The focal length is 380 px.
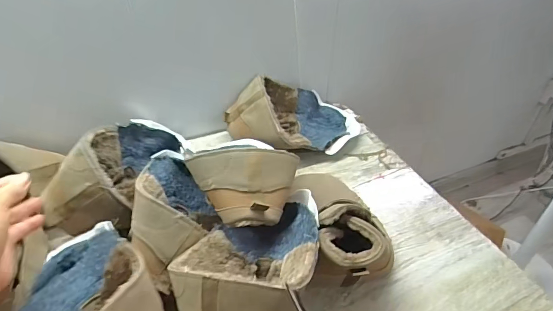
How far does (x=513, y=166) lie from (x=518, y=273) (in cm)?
113.8

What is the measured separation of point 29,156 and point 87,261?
0.202m

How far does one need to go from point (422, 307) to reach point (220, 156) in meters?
0.354

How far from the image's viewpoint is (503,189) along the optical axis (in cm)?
154.3

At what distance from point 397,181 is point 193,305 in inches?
18.32

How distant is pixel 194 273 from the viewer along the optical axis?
16.89 inches

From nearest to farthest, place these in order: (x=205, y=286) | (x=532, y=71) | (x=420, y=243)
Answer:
(x=205, y=286), (x=420, y=243), (x=532, y=71)

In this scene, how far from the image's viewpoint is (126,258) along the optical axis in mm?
474

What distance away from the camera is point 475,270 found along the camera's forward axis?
58.8cm

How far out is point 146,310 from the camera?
0.414 meters

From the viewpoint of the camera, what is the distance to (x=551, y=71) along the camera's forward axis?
1359 millimetres

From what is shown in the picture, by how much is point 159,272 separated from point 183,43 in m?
0.461

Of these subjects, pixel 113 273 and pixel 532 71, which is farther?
pixel 532 71

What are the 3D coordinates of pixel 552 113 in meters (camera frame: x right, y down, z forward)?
(1.059, -0.160, 1.473)

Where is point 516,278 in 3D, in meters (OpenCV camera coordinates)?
(0.360, 0.185, 0.575)

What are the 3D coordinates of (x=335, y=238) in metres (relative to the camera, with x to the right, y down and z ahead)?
(0.079, 0.112, 0.515)

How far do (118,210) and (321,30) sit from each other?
0.536m

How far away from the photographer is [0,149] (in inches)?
23.44

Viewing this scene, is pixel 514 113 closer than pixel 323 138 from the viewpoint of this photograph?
No

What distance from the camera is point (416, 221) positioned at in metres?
0.659

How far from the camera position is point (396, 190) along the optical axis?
72.2 centimetres

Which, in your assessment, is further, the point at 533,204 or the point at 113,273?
the point at 533,204

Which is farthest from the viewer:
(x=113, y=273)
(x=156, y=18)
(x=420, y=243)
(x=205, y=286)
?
(x=156, y=18)
